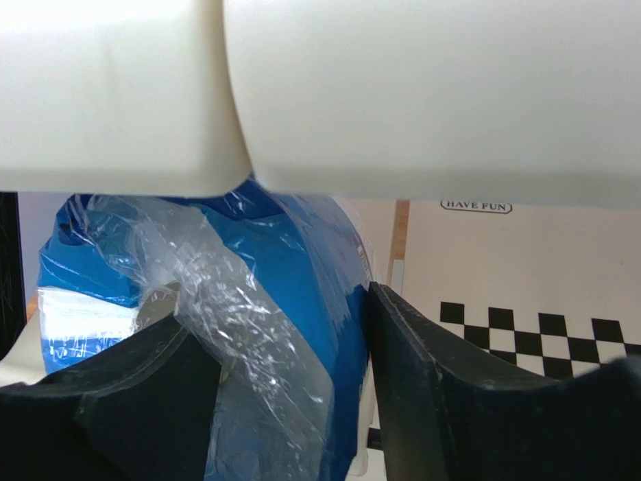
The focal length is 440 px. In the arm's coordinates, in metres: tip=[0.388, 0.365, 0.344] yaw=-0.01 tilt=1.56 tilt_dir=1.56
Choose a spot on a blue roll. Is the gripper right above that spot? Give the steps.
Blue roll: pixel (295, 257)
Going straight down, the gripper lands at: (293, 296)
Error right in the picture: about 0.008 m
Error up in the picture: about -0.008 m (measured in the arm's xy plane; from this camera angle, the point appears above the landing spot)
Picture right, in the arm's axes = (cos(yaw), sin(yaw)) = (cos(-0.01), sin(-0.01)) = (1.000, -0.010)
Picture up, in the arm's axes = (-sin(yaw), cos(yaw)) = (0.010, 1.000)
Move = error right * picture right + error up * picture up = 0.008 * (1.000, -0.010) + (-0.008) * (0.010, 1.000) = (0.008, -0.008) m
Target = tip + move = (0.388, 0.365) + (0.008, -0.008) = (0.396, 0.357) m
Length of the move = sqrt(0.008^2 + (-0.008)^2) = 0.011 m
Lined up (within 0.02 m)? 0.011 < 0.02, so yes
